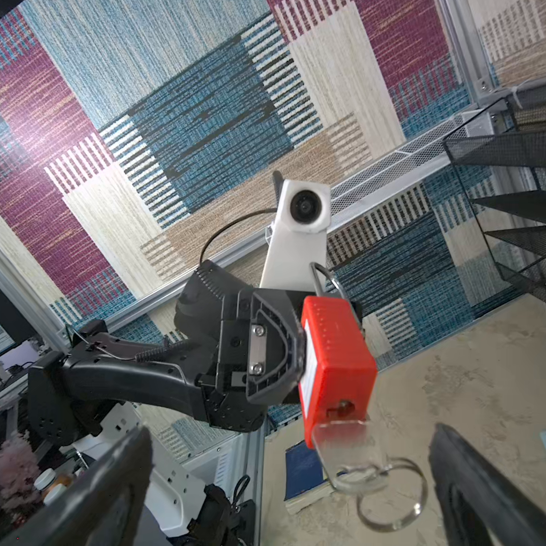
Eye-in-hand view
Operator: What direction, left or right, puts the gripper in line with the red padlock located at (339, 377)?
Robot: right
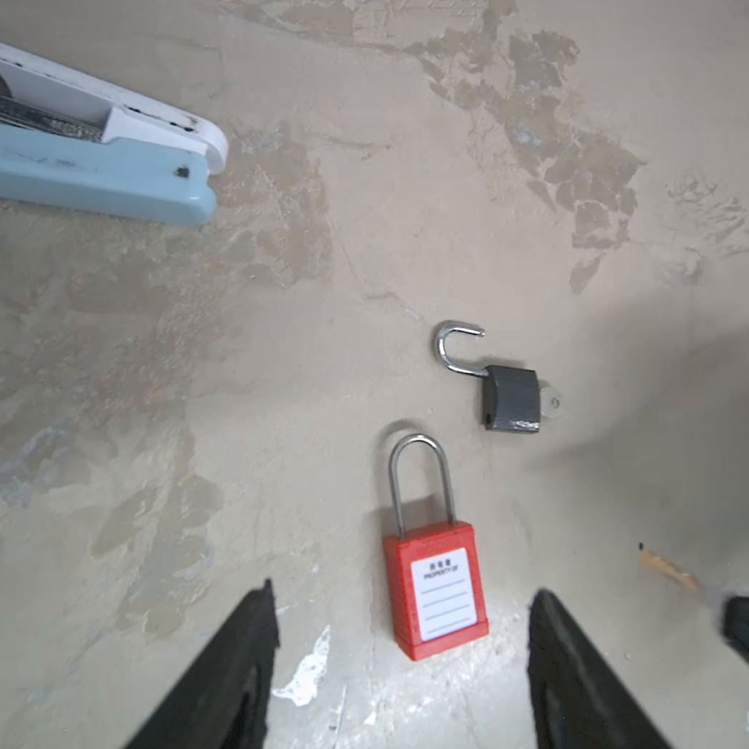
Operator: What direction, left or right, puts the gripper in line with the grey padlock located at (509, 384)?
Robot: right
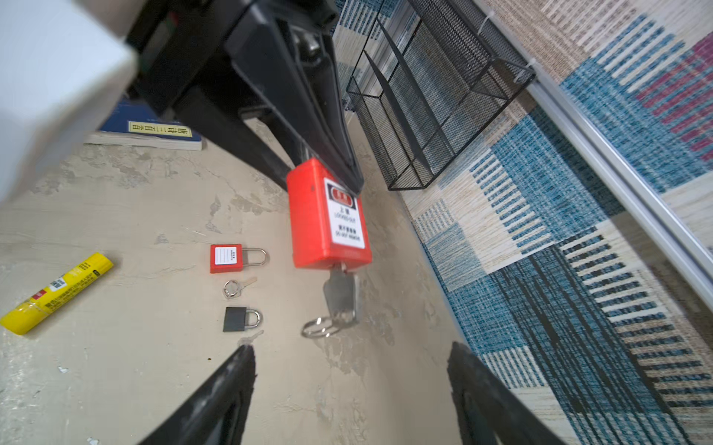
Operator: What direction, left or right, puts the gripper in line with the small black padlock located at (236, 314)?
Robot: left
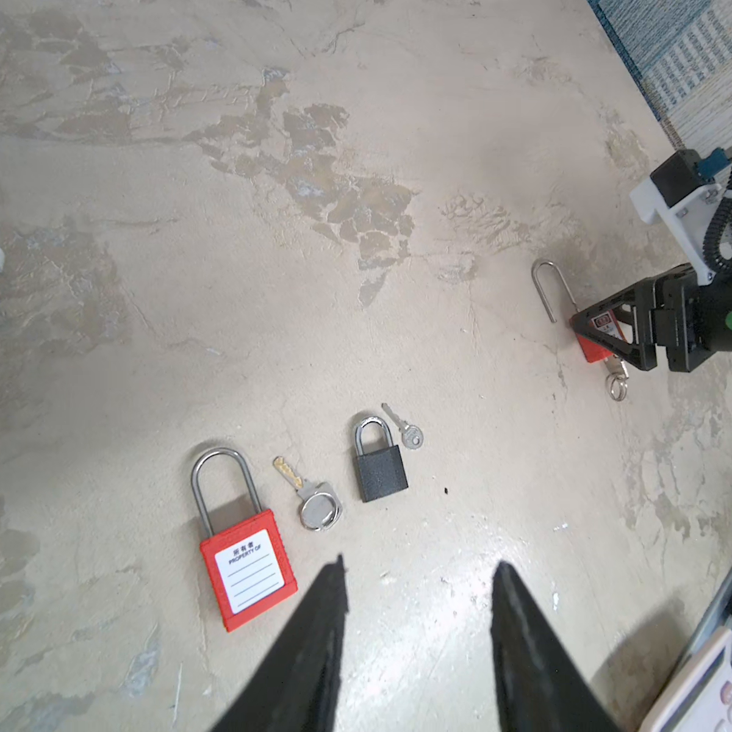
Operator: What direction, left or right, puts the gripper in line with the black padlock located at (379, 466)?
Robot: left
